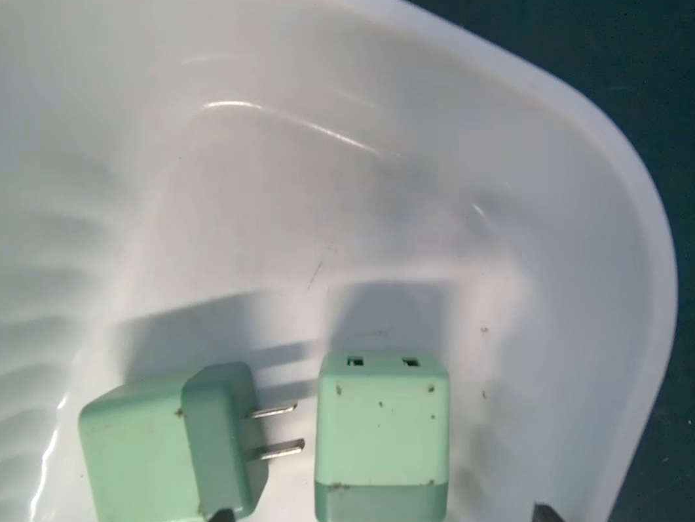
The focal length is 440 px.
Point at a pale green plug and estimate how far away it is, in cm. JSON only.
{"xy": [382, 448], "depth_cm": 13.1}
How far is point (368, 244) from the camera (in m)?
0.160
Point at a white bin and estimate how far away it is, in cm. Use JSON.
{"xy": [207, 159], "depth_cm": 15.3}
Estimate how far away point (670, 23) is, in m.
0.164
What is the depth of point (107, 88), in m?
0.129
